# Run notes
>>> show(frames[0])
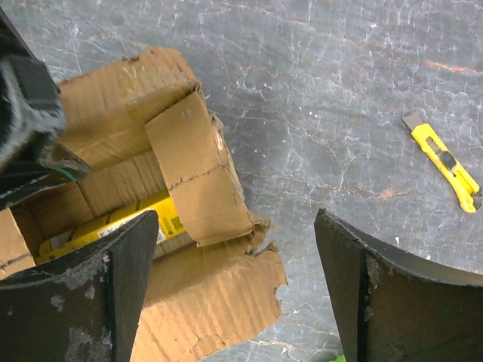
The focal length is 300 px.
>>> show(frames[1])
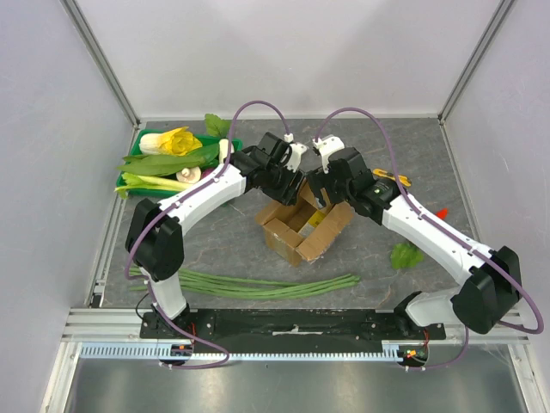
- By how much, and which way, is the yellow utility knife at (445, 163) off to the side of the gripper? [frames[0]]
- right by 24.8 cm
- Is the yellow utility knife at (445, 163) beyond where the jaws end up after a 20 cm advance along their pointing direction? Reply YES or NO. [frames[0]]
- NO
